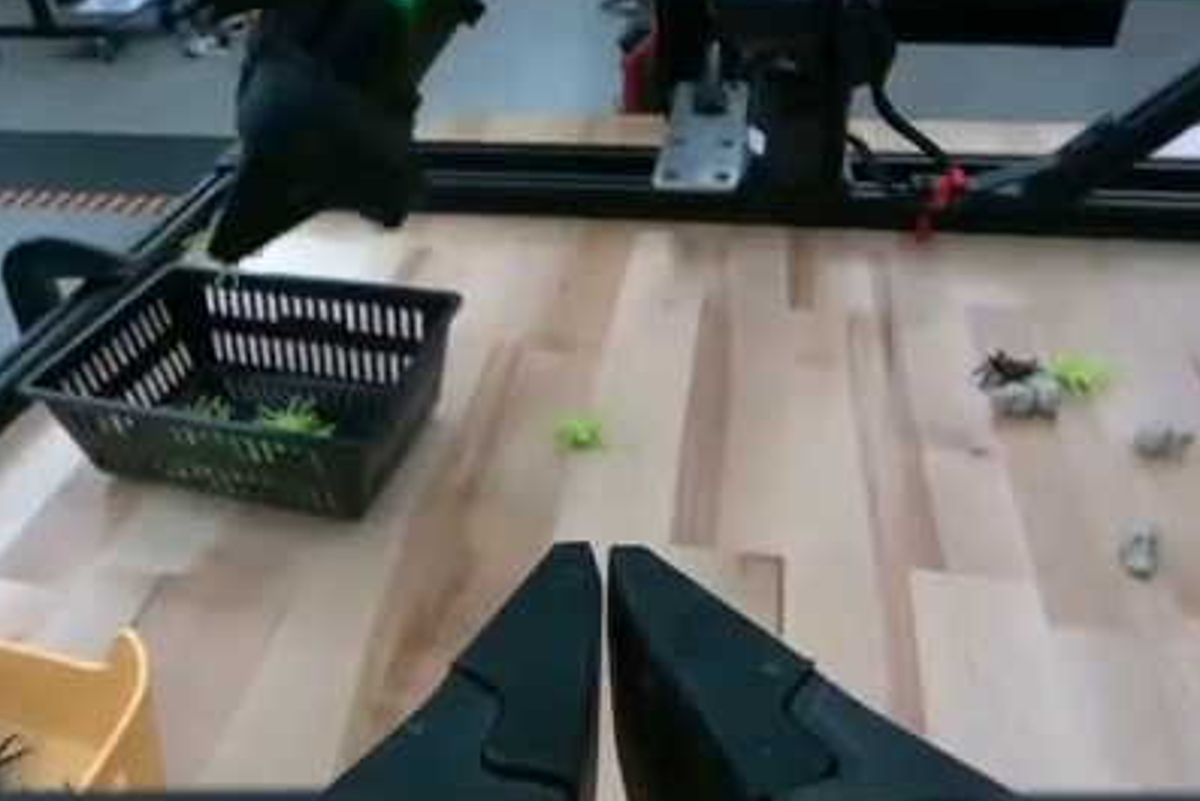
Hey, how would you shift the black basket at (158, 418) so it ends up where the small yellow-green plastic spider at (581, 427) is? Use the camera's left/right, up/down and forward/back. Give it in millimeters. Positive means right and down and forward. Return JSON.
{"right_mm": 167, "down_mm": 4, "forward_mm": 53}

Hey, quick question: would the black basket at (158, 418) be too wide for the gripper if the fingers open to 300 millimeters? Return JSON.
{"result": false}

